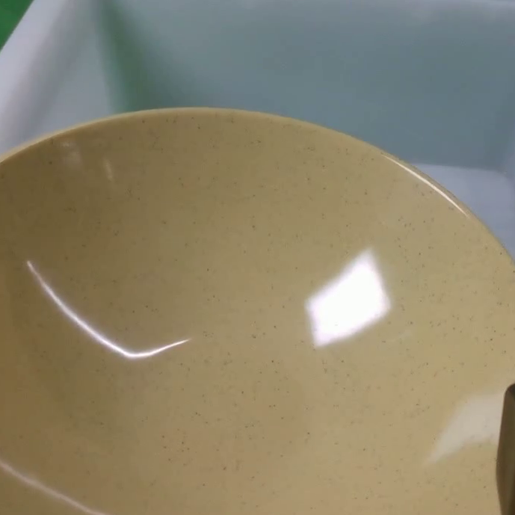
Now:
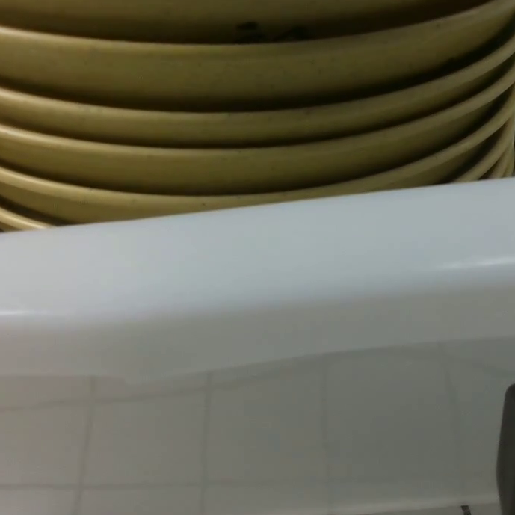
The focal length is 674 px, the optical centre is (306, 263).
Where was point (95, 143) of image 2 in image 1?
out of view
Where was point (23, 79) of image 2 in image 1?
out of view
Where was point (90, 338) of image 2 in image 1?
out of view
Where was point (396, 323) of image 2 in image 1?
out of view
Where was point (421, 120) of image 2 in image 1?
out of view
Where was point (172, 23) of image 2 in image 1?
out of view
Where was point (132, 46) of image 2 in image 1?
out of view
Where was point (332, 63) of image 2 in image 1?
out of view
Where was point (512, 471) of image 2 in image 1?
on the gripper
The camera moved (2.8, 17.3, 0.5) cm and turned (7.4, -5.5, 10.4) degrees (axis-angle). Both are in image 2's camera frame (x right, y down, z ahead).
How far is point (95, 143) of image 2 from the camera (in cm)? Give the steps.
Same point in image 1: out of view, so can't triangulate
Depth by eye ≈ 15.5 cm
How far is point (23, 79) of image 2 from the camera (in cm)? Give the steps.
Same point in image 1: out of view, so can't triangulate
Depth by eye ≈ 15.5 cm
